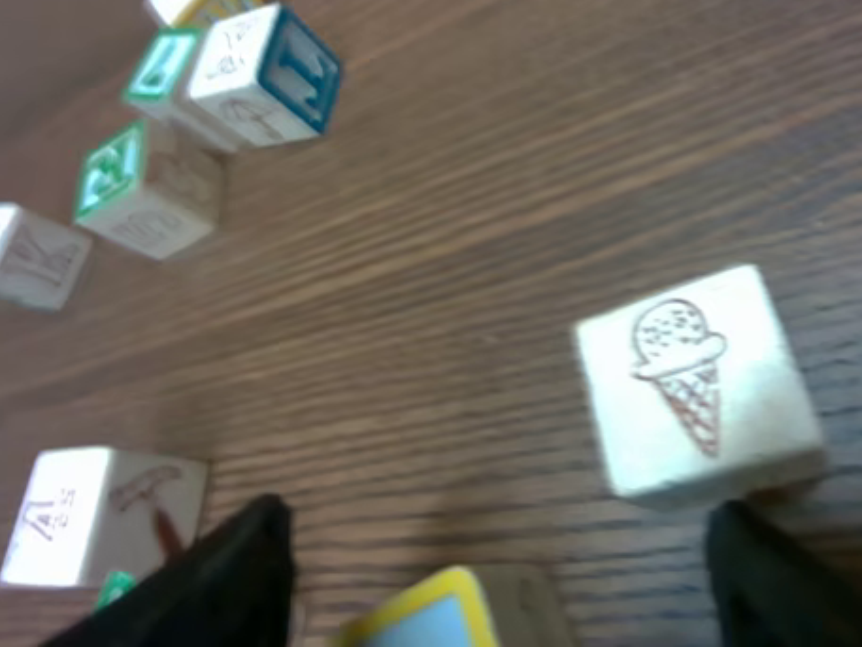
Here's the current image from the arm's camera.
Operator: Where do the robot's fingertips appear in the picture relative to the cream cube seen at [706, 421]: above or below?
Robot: below
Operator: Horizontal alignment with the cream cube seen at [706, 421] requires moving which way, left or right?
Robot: right
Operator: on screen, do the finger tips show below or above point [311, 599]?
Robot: above
